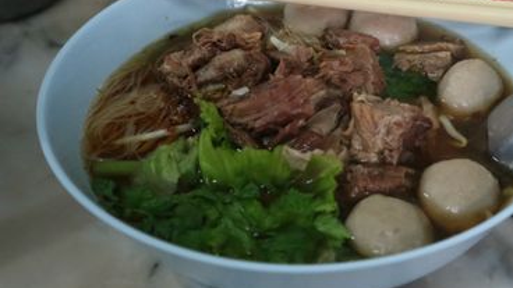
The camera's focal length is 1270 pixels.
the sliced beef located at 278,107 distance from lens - 46.0cm
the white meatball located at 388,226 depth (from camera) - 42.0cm
